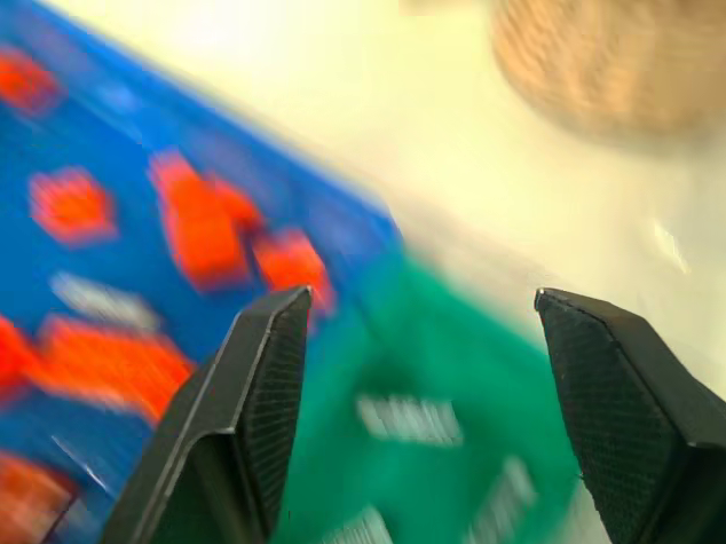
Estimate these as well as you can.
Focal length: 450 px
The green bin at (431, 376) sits 202mm from the camera.
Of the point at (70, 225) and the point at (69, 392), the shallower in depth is the point at (69, 392).
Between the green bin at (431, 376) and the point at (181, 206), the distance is 156mm.
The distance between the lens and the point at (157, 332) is 219mm.
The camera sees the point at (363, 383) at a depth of 203mm.
